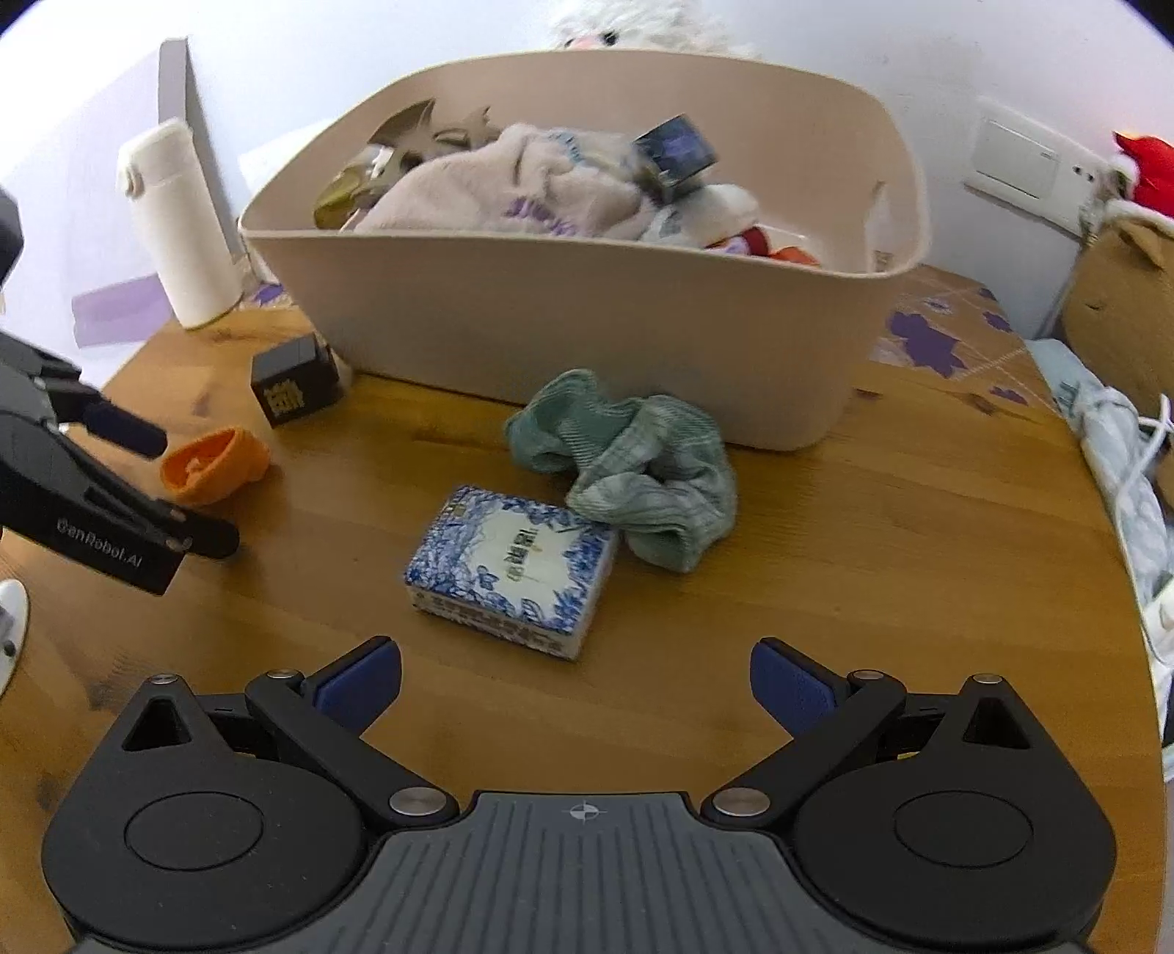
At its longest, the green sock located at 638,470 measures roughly 8.4 centimetres.
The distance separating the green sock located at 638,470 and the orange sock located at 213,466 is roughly 19.0 centimetres.
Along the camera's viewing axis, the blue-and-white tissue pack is 17.2 centimetres out.
